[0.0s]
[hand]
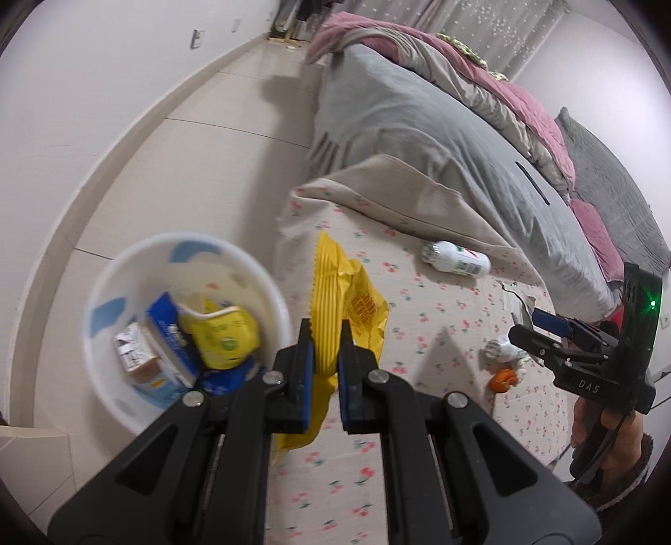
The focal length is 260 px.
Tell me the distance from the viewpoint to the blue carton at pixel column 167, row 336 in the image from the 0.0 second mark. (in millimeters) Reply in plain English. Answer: I'd estimate 217 millimetres.
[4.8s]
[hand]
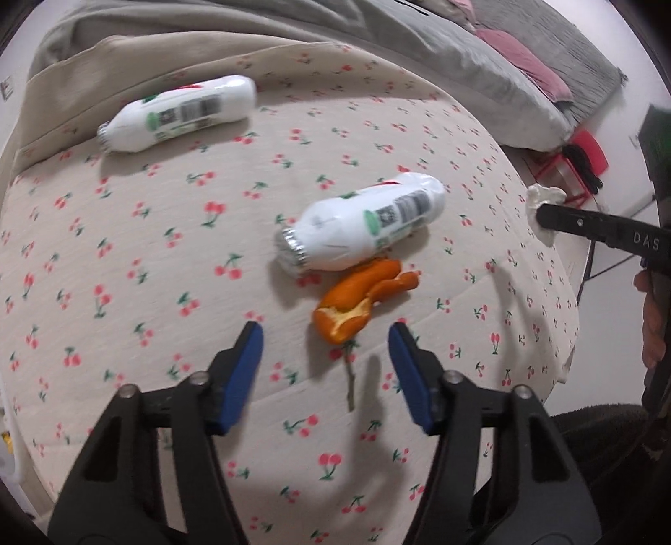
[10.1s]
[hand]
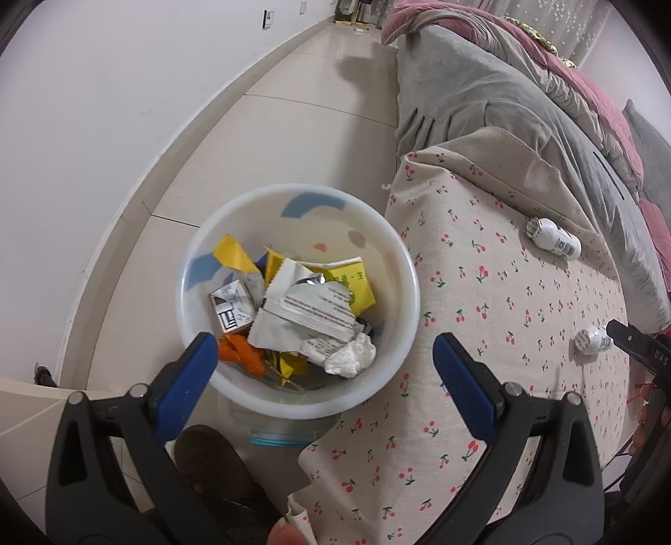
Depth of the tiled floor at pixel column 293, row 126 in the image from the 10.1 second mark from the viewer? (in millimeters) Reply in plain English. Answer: About 713 millimetres from the camera.
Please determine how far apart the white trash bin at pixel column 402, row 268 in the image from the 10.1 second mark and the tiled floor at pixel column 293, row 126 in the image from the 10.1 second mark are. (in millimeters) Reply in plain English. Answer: 689 millimetres
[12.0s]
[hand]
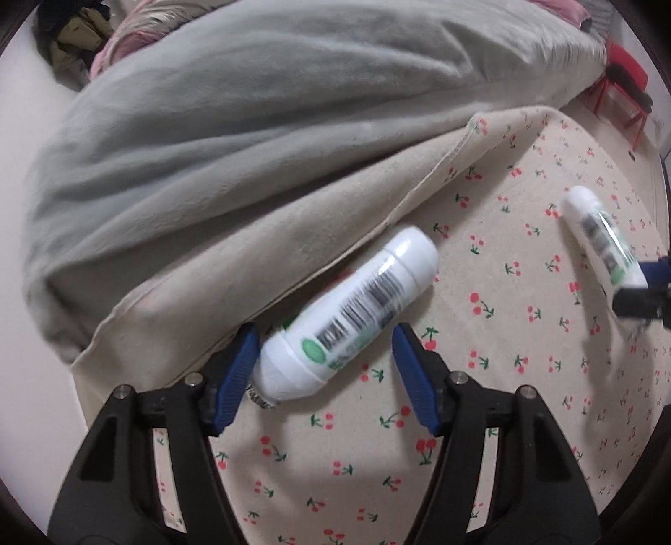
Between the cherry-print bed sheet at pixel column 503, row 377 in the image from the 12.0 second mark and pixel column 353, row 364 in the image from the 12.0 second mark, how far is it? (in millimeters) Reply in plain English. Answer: They're about 98 millimetres apart.
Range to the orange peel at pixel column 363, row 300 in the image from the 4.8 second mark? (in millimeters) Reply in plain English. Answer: Estimated at 127 millimetres.
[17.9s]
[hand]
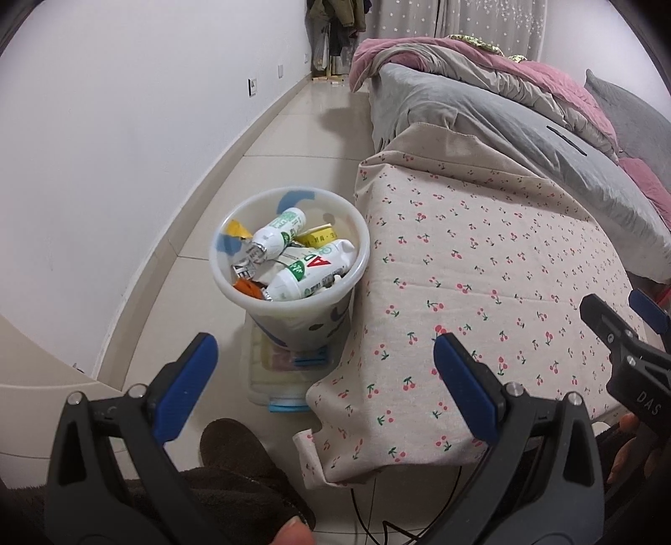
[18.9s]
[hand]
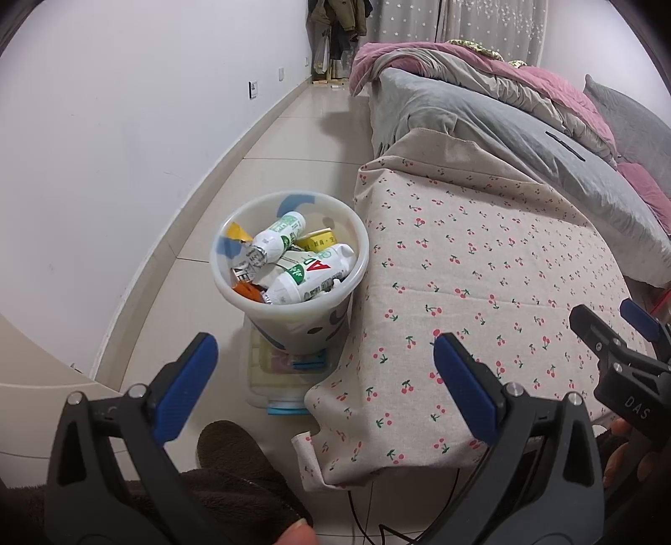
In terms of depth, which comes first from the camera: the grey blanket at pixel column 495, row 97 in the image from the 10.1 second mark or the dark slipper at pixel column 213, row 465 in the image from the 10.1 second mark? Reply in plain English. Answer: The nearer one is the grey blanket.
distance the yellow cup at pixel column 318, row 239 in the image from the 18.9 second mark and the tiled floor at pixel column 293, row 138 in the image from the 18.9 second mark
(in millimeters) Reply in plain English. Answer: approx 1038 millimetres
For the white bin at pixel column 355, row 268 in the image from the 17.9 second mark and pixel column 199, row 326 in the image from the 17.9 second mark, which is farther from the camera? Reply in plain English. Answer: Pixel column 199, row 326 in the image from the 17.9 second mark, by depth.
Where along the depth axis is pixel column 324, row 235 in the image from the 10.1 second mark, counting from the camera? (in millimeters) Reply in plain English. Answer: Its depth is about 270 millimetres.
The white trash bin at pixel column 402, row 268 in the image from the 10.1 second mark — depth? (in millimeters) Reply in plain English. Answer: I'd say 200 millimetres.
